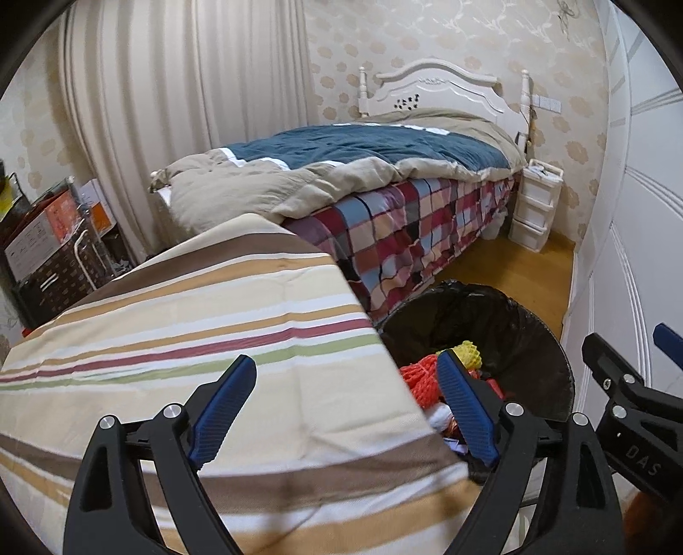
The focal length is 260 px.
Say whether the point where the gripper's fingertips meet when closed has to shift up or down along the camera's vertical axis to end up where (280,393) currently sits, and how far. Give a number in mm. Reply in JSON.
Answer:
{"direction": "down", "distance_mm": 45}

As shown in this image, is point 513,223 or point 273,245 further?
point 513,223

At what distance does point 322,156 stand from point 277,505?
64.7 cm

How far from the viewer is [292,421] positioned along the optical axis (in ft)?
0.529

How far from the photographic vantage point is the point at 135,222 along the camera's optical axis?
138.1 cm

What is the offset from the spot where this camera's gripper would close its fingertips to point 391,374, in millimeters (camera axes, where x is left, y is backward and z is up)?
(-37, -58, -32)

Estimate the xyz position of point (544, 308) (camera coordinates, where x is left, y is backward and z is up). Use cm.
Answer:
(-101.9, -104.1, -10.6)

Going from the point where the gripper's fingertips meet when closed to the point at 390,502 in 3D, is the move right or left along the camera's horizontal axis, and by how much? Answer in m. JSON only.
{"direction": "right", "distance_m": 0.028}

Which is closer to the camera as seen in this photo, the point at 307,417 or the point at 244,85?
the point at 307,417

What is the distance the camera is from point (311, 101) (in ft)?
6.586

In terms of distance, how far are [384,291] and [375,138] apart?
78.5 centimetres

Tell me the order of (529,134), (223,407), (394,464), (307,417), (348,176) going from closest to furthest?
(223,407) → (394,464) → (307,417) → (348,176) → (529,134)

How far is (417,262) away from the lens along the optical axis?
2.471ft

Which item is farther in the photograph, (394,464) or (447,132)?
(447,132)

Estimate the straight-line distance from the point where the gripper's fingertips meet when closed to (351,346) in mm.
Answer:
83

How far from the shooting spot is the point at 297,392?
0.179 meters

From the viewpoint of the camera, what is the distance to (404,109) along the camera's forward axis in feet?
6.080

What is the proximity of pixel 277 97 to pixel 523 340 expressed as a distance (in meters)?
2.368

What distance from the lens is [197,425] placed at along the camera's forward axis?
0.065 metres

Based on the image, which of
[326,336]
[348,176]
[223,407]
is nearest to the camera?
[223,407]

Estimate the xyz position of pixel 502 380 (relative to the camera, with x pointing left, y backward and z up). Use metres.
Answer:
(-0.241, -0.327, -0.141)

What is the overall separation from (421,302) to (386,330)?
0.078 m

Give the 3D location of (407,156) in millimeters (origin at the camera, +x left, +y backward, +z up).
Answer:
(-163, -596, 333)

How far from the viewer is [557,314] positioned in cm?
99.5

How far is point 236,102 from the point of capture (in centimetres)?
152.9

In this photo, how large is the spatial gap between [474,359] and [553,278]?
54.22 inches

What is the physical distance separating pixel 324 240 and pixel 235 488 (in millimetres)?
418
